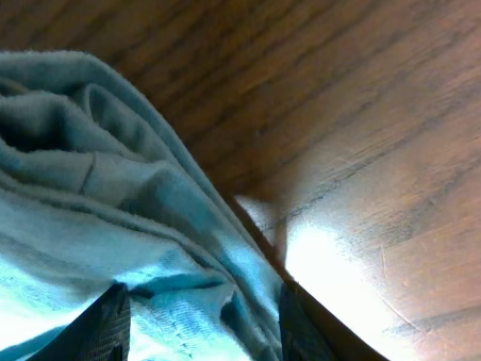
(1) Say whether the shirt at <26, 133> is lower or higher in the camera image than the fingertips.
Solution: Higher.
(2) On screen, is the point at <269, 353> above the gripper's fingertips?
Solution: No.
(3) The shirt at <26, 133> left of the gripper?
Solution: Yes.
